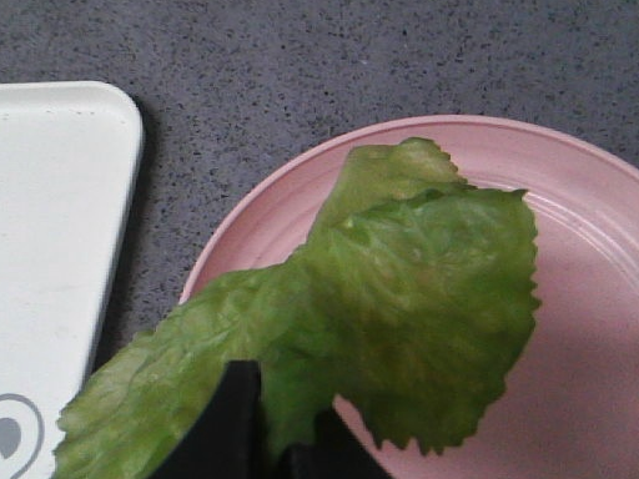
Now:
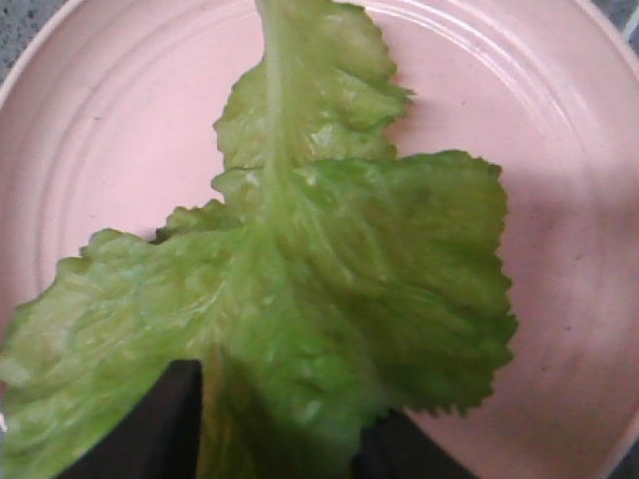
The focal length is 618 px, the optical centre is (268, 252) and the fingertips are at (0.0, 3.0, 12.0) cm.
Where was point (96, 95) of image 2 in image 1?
[259, 262]
